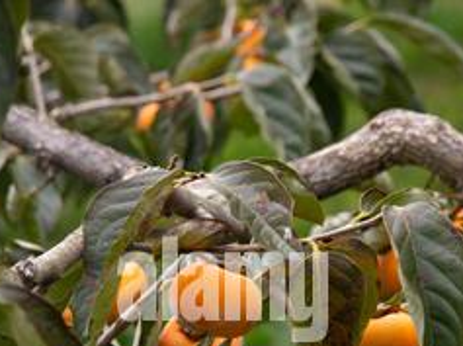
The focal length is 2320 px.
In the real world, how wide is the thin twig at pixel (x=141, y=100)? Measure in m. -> 0.01 m
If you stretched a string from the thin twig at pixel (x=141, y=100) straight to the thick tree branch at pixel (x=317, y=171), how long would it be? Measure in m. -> 0.43 m
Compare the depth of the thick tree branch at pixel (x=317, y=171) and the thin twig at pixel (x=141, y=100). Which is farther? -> the thin twig
